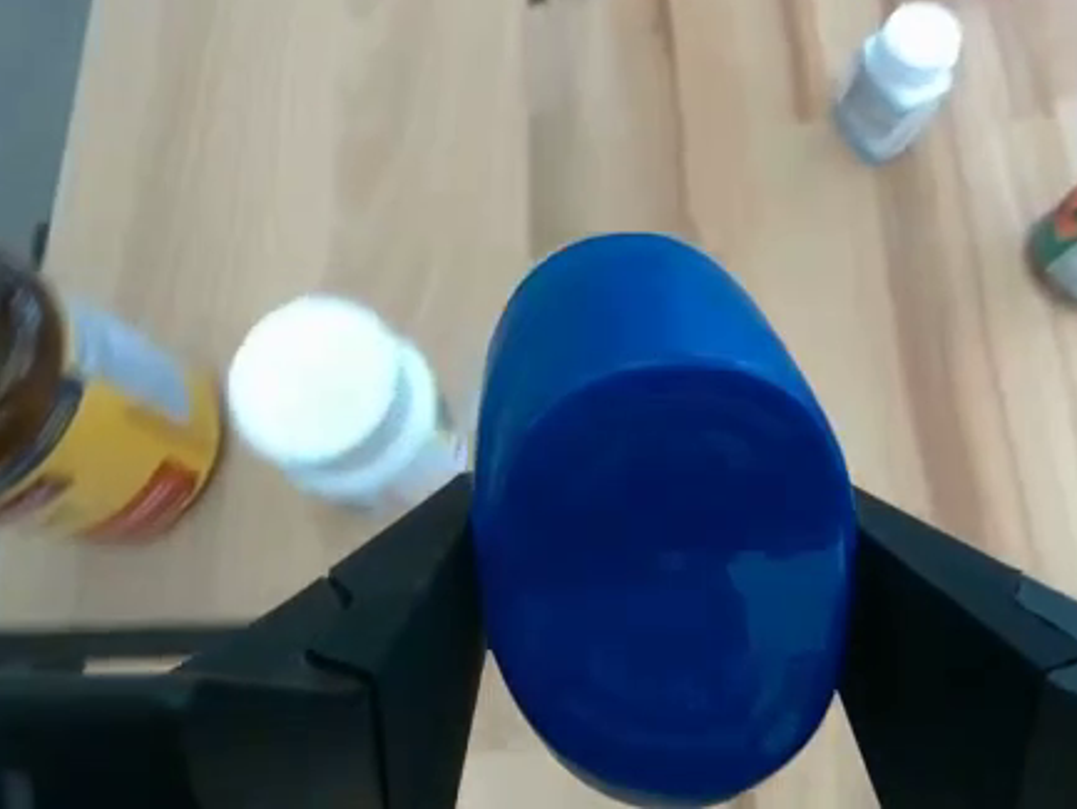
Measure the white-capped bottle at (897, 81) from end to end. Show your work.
Real span ~ 9.1 cm
Edges: (853, 148), (947, 7)
Apparent span = sqrt((947 - 853)**2 + (148 - 7)**2) = 169 px
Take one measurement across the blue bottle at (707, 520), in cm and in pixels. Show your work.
Real span ~ 3.8 cm
Edges: (473, 520), (854, 520)
Apparent span = 854 - 473 = 381 px
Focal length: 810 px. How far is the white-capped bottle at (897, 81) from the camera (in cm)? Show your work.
Depth = focal length * real span / apparent span = 810 * 9.1 / 169 = 43.6 cm
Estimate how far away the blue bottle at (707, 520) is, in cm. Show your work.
Depth = focal length * real span / apparent span = 810 * 3.8 / 381 = 8.1 cm
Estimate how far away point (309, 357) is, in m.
0.205
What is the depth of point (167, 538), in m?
0.287
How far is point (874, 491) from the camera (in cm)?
43.3
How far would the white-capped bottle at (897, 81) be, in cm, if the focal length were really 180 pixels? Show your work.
Depth = focal length * real span / apparent span = 180 * 9.1 / 169 = 9.7 cm
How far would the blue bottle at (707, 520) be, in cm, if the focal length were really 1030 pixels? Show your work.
Depth = focal length * real span / apparent span = 1030 * 3.8 / 381 = 10.3 cm
